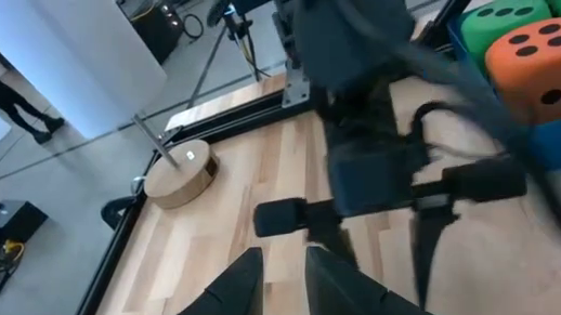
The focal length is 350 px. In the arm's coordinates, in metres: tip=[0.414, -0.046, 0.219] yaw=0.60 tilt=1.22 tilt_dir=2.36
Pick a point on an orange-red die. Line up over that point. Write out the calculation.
Orange-red die: at (543, 65)
Where the gripper would land: below the image
Gap right in the image ≈ 0.216 m
Gap up in the image ≈ 0.259 m
Image right, in the arm's axes = (cos(yaw), sin(yaw)) = (cos(0.60), sin(0.60)) = (0.825, 0.565)
Image up, in the arm's axes = (-sin(yaw), cos(yaw)) = (-0.565, 0.825)
Move = gap right * image right + gap up * image up = 0.216 * (0.825, 0.565) + 0.259 * (-0.565, 0.825) = (0.032, 0.336) m
Goal = tip + move = (0.414, -0.046) + (0.032, 0.336) = (0.446, 0.290) m
Length of the move = sqrt(0.032^2 + 0.336^2) = 0.338 m
Lined up before the move (within 0.02 m)? 0.338 >= 0.02, so no
